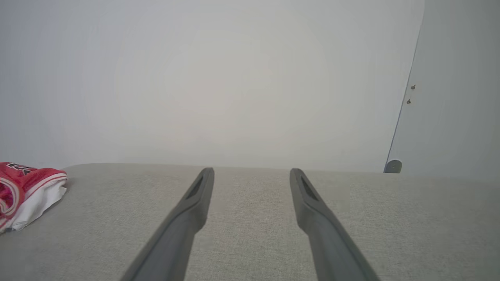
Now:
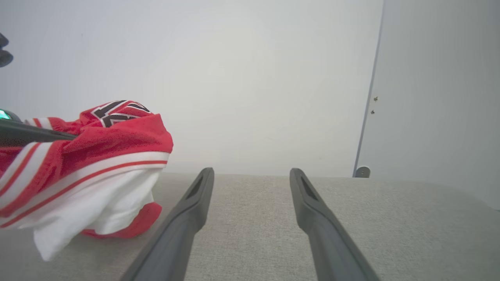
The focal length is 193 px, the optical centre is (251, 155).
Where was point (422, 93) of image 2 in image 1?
[465, 81]
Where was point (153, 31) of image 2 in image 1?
[177, 20]
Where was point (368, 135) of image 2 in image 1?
[402, 126]
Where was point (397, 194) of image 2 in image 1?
[441, 192]
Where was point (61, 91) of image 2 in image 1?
[88, 84]
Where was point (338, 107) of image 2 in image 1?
[372, 96]
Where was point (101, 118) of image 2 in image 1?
moved
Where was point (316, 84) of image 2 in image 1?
[350, 72]
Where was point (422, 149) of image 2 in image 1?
[461, 142]
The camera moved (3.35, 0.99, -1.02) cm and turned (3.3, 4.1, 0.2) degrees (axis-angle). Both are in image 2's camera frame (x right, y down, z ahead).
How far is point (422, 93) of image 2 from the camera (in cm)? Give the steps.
Same point in image 1: (465, 81)
Lens distortion: too large to triangulate
Estimated depth ≈ 52.1 cm
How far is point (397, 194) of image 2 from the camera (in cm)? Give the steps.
Same point in image 1: (441, 192)
Lens distortion: too large to triangulate
Estimated depth ≈ 33.1 cm
